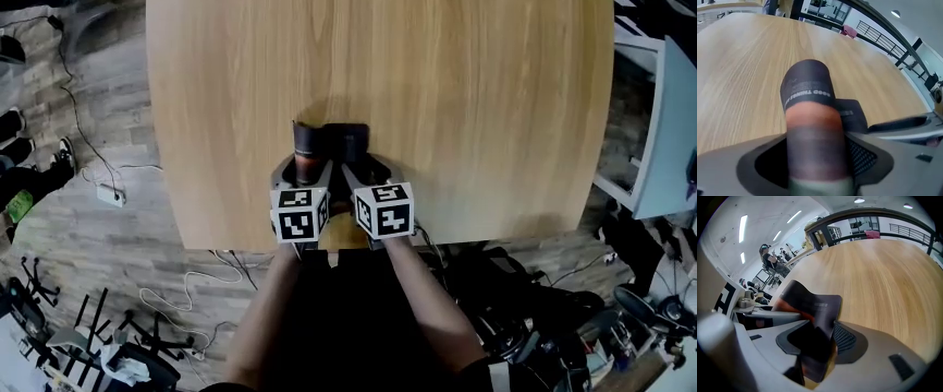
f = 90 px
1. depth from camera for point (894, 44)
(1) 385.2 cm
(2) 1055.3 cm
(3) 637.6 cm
1
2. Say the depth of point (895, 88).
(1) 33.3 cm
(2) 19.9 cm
1
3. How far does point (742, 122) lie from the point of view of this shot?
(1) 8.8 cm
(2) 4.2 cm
1
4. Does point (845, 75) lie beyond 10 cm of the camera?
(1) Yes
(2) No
1
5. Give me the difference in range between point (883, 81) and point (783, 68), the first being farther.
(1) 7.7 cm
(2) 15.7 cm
2
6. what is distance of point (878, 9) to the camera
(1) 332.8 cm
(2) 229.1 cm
1
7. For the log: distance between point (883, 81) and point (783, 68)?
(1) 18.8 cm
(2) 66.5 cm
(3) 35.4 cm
3
